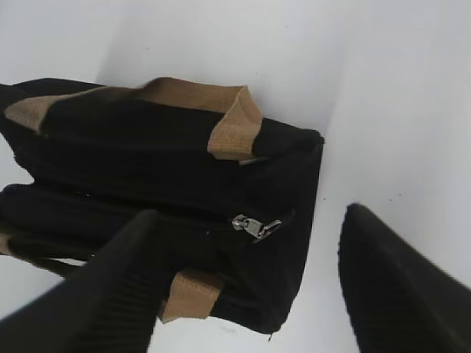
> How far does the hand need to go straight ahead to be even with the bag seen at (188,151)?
~12.4 centimeters.
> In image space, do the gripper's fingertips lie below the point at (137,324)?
No.
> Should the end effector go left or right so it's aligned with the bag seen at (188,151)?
Left.
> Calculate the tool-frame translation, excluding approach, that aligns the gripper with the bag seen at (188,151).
Left by 3.5 centimeters; down by 2.7 centimeters.
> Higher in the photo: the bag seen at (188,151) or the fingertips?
The bag seen at (188,151).
